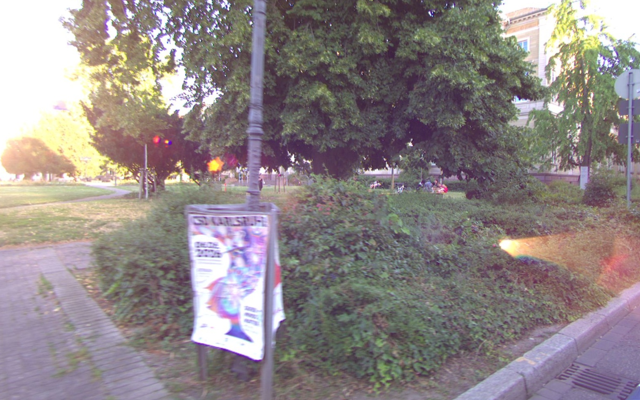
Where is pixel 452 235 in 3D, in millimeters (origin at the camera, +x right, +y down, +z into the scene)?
(1981, 509, 5992)

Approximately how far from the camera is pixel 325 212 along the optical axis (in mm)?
5033

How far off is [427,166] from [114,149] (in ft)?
48.9

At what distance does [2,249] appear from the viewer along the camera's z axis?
7.24m

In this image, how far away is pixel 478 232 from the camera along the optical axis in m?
6.37

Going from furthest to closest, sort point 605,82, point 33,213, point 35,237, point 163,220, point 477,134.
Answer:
point 605,82, point 33,213, point 477,134, point 35,237, point 163,220

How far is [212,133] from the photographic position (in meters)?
10.9

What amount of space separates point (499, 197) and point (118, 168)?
59.6 ft

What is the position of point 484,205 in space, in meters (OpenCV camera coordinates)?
(3.13, 0.09, 7.59)

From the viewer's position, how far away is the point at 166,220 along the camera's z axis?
4945 millimetres

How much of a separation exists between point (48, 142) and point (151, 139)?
6976 centimetres

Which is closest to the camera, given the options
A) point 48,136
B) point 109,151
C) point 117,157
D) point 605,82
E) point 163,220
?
point 163,220

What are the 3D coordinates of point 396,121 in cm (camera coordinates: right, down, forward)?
(205, -201, 1059)

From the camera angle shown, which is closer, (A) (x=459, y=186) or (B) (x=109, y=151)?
(B) (x=109, y=151)

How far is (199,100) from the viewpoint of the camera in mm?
12673

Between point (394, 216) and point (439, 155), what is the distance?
4449 mm

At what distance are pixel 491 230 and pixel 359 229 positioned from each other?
10.5ft

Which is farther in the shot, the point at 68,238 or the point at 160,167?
the point at 160,167

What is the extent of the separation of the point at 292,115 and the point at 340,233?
237 inches

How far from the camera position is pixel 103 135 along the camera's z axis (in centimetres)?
1993

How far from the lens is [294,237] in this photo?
464 cm

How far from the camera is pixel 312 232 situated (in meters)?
4.30

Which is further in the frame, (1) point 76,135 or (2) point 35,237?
(1) point 76,135
